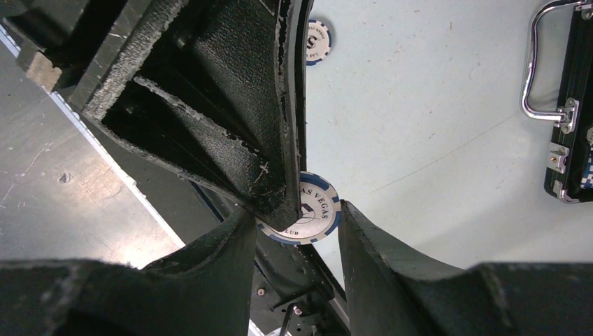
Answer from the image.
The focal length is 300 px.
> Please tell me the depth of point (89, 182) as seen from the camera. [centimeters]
~35.0 cm
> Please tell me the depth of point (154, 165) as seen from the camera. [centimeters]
~34.0 cm
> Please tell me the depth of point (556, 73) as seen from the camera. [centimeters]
~30.6 cm
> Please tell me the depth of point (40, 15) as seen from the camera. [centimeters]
~7.6 cm
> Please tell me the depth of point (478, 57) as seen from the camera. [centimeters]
~30.2 cm
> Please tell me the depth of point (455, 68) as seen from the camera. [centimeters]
~30.6 cm
